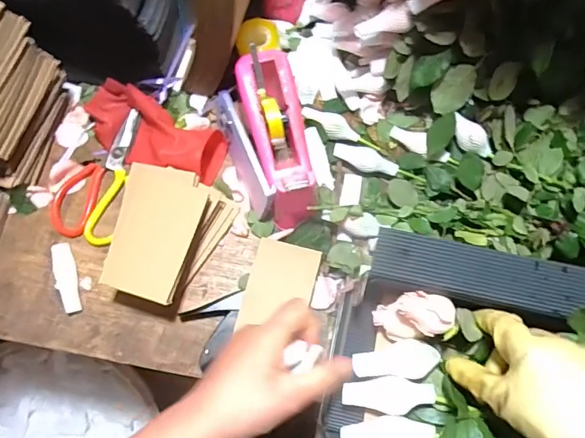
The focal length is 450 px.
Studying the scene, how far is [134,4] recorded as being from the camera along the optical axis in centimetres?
48.8

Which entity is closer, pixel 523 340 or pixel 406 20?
pixel 523 340

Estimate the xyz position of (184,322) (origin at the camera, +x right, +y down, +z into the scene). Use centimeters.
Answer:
(-13.4, 12.9, 55.1)

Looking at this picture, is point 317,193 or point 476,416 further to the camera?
point 317,193

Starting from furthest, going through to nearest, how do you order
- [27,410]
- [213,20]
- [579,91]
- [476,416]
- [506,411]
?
[27,410], [579,91], [213,20], [476,416], [506,411]

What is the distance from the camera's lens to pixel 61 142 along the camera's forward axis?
0.619 meters

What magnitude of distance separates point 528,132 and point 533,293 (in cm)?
27.8

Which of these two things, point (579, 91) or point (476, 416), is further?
point (579, 91)

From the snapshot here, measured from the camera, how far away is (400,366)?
0.403 m

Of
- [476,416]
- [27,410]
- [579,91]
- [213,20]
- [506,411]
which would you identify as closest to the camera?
[506,411]

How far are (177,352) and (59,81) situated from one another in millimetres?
375

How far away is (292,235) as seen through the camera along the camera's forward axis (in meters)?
0.569

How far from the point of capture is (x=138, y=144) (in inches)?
23.85

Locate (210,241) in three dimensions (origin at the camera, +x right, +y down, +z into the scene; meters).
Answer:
(-0.106, 0.029, 0.571)

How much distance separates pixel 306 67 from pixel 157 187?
0.268 metres

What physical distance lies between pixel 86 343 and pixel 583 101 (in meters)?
0.680

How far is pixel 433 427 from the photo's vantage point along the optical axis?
39.8 centimetres

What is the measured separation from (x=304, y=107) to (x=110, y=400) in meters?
0.750

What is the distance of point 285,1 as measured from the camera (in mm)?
620

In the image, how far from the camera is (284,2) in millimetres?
621

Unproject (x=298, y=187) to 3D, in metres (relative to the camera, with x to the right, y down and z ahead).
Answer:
(0.007, -0.036, 0.502)

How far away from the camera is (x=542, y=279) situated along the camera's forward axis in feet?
1.266

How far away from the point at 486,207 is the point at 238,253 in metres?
0.321
